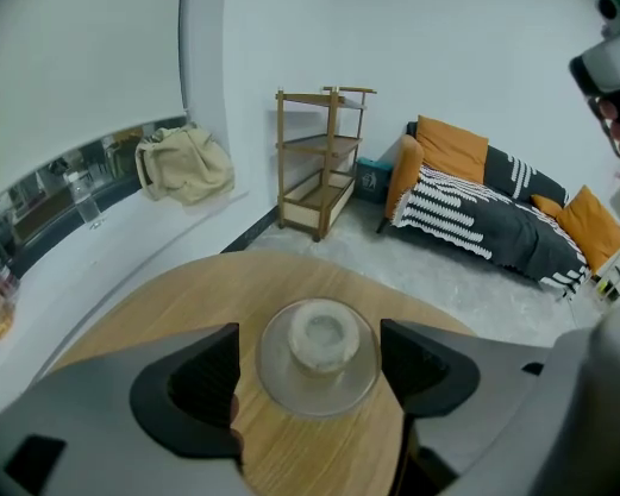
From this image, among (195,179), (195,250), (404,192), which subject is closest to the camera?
(195,179)

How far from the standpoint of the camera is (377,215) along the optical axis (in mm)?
1263

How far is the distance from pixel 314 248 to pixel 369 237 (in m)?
0.356

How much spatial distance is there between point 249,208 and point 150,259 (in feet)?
1.597

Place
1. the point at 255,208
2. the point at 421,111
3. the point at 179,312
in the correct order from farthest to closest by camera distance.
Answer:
the point at 421,111
the point at 255,208
the point at 179,312

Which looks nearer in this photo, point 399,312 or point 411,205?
point 399,312

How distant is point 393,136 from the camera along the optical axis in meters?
1.189

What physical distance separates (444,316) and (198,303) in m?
0.269

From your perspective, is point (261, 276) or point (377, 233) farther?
point (377, 233)

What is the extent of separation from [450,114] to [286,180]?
130.5 centimetres

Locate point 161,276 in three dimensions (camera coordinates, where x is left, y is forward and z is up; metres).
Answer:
(0.191, 0.194, -0.039)

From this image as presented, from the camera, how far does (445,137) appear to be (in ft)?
2.951

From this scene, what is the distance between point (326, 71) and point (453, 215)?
1.272 m

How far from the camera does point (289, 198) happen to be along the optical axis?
103.5 centimetres

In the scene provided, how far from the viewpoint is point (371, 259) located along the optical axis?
918 mm

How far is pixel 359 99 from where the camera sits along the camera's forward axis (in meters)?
1.038

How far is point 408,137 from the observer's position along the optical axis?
3.176 feet

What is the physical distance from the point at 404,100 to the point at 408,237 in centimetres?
102.9

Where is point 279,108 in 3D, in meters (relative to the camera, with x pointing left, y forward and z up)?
(0.132, 0.625, 0.578)

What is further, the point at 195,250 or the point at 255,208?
the point at 255,208

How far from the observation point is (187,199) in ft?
1.510

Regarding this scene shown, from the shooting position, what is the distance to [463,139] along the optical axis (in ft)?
2.832

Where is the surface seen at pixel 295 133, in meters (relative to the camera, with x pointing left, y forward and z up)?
(0.085, 0.924, 0.658)
